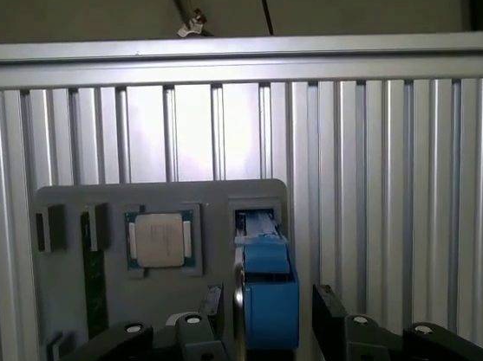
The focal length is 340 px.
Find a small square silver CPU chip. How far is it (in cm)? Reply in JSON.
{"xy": [159, 240], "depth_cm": 26.6}
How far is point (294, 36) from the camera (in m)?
0.275
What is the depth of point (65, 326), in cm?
28.7
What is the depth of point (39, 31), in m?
0.987
